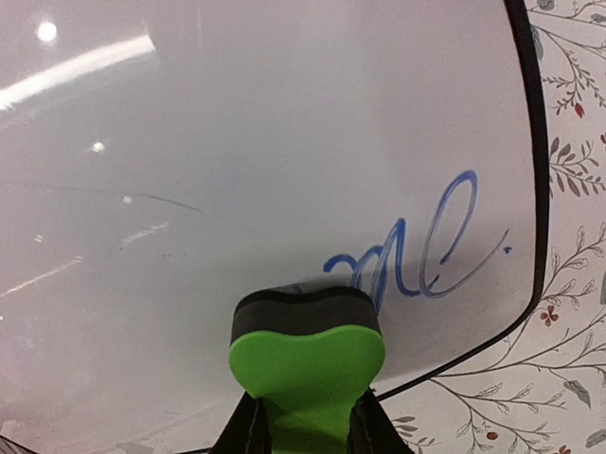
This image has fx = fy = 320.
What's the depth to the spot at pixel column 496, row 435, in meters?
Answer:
0.142
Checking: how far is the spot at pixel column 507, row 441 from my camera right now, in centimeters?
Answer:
13.9
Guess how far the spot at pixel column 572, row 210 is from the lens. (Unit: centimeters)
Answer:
14.8
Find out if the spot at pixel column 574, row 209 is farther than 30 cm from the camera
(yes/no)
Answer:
no
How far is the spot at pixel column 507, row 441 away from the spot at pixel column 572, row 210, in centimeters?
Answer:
14.6
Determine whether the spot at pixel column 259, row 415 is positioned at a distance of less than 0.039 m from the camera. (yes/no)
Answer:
no
